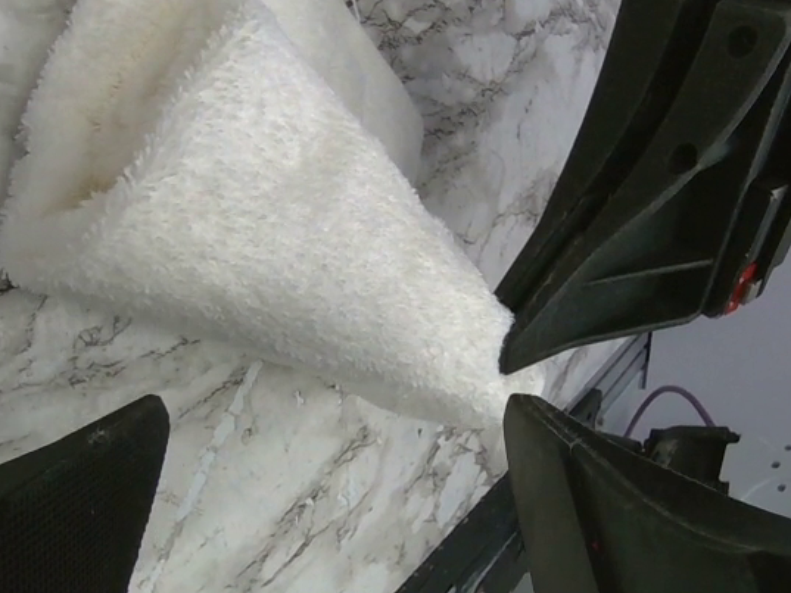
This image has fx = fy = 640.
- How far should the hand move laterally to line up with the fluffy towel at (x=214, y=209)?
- 0.025 metres to the left
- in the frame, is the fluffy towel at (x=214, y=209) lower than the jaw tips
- no
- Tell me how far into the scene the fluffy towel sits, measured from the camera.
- about 0.137 metres
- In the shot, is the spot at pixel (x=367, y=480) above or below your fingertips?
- below
